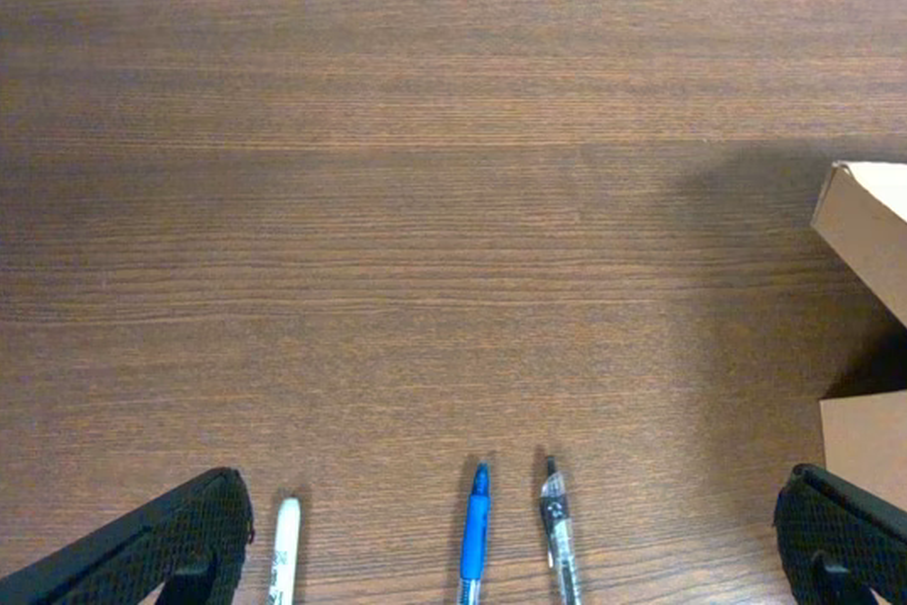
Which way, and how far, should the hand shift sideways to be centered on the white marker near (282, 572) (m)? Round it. left 0.12 m
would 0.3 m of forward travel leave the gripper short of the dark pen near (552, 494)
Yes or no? no
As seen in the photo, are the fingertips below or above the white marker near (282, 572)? above
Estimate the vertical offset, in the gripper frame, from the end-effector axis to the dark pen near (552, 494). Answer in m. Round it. down 0.15 m
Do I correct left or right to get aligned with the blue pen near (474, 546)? left
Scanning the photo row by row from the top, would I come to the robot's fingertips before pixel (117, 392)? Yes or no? no
